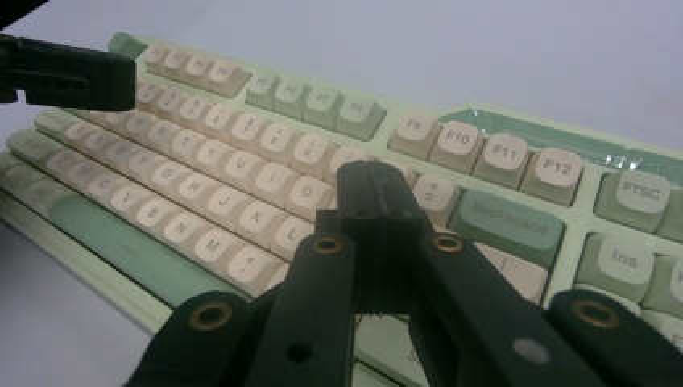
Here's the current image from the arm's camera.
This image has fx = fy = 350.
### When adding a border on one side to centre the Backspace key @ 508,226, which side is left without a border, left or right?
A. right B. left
B

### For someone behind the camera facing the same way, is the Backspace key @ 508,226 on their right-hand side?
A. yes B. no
A

